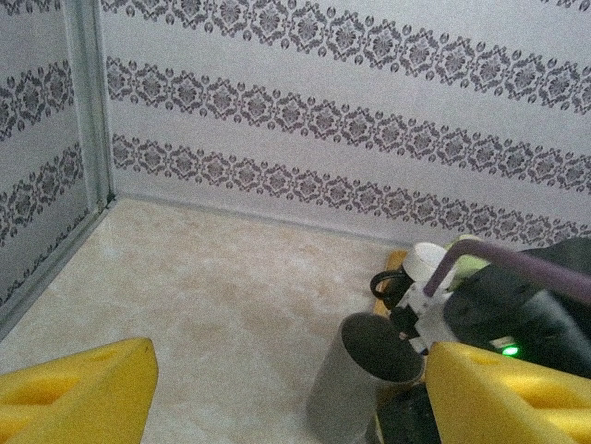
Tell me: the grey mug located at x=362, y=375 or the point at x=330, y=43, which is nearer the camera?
grey mug located at x=362, y=375

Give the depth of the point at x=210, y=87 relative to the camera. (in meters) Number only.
0.608

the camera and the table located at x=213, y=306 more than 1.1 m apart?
no

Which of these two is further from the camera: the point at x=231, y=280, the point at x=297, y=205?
point at x=297, y=205

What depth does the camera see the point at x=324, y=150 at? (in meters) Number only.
0.662

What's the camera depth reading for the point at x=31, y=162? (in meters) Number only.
0.510

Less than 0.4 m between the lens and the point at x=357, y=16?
no

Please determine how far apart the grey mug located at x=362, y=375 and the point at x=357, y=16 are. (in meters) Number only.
0.503

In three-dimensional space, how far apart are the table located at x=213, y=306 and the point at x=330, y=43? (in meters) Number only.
0.437

